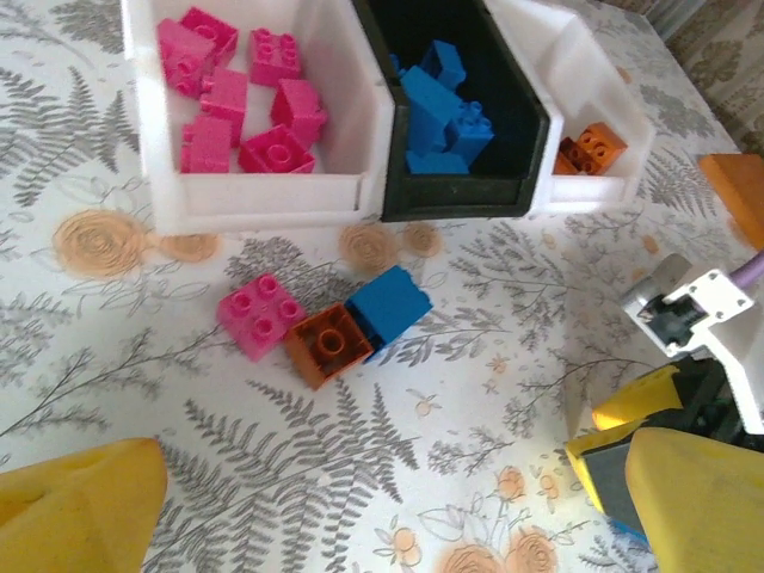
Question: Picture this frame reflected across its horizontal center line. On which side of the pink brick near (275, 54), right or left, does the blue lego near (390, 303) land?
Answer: Right

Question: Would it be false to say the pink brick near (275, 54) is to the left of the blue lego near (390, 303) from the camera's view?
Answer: No

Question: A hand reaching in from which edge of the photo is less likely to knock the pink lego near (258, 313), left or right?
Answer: Right

